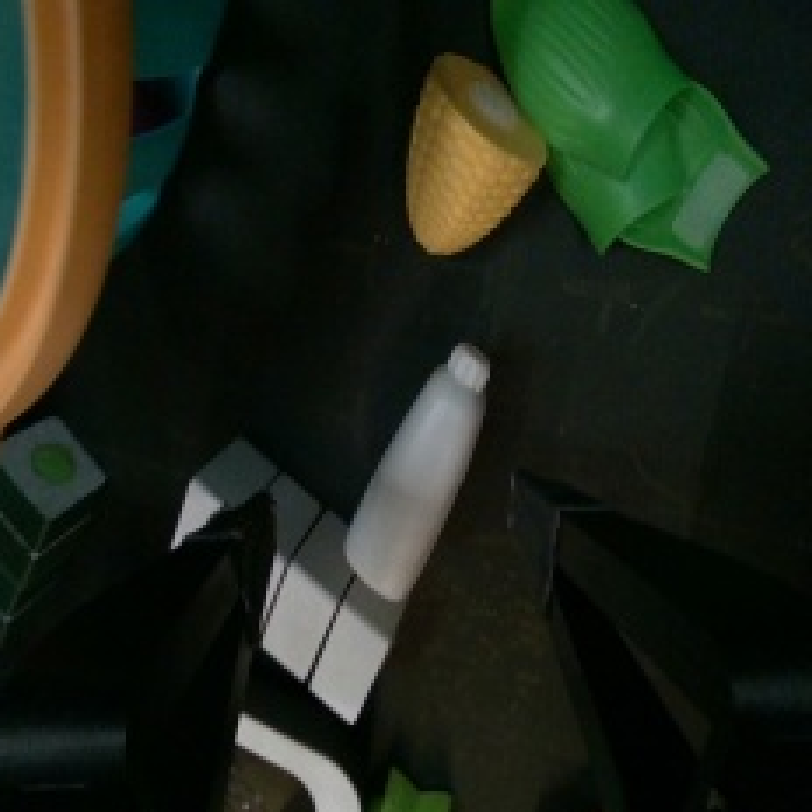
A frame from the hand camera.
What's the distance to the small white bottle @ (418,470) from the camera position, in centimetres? About 17.6 cm.
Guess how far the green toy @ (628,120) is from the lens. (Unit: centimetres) About 14.9 cm.
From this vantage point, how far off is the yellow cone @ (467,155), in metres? About 0.150 m.
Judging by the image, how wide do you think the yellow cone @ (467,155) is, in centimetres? About 3.8 cm.
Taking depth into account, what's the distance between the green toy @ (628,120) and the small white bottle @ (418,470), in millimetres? About 95 mm.
